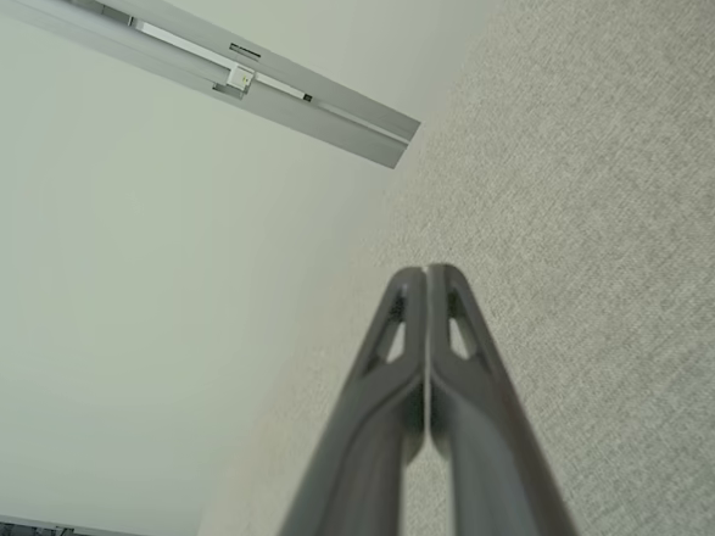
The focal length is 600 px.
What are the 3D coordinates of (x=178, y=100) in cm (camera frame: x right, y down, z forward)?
(-21.7, -20.3, 73.1)

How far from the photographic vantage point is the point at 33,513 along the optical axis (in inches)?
46.86

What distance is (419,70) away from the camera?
722mm

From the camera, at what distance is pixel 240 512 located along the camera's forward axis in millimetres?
530

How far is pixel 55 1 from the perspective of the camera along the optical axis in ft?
2.155

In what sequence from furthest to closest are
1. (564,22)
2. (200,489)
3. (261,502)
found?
(200,489) > (261,502) > (564,22)

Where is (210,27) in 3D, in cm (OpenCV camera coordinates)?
(-16.9, -27.4, 68.0)

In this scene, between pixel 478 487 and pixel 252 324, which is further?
pixel 252 324

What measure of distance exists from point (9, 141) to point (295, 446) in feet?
1.863

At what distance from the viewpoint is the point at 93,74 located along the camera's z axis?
2.323ft

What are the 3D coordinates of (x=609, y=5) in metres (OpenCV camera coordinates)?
(0.110, -0.115, 0.248)

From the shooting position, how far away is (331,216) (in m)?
0.847

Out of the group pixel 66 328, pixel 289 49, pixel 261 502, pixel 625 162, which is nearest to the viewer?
pixel 625 162

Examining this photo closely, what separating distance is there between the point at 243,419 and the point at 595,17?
970 mm

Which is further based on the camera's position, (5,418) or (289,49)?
(5,418)

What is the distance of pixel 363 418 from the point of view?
0.073 m

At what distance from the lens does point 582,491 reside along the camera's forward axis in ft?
0.621

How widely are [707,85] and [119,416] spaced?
1.074 metres

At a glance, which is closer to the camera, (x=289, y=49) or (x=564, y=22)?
(x=564, y=22)

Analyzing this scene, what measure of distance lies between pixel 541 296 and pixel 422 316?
154 millimetres

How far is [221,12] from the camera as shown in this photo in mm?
672

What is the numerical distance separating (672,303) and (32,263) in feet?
2.891

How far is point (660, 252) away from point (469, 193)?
13.6cm
